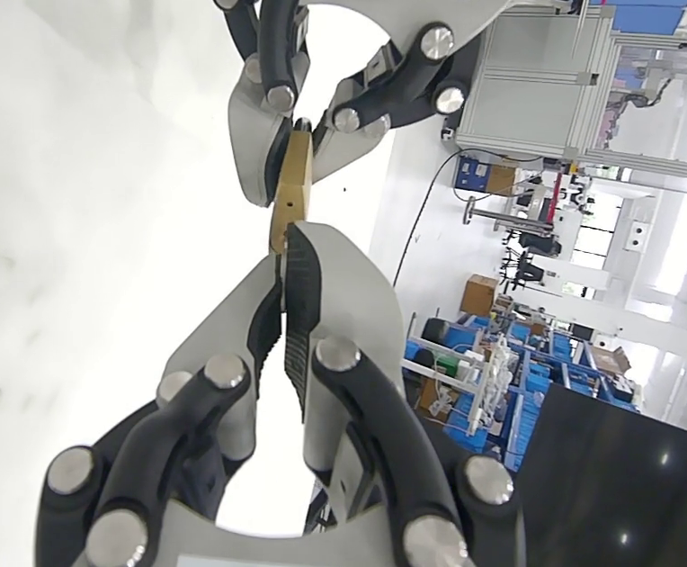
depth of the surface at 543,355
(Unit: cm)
It's roughly 597.1 cm from the lens.

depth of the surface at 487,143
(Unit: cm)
It's roughly 320.1 cm from the lens.

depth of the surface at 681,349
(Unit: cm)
It's roughly 571.8 cm from the lens.

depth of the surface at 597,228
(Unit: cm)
It's roughly 616.4 cm from the lens.

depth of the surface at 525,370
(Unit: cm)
It's roughly 509.5 cm from the lens.

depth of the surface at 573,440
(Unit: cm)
It's roughly 212.9 cm from the lens.

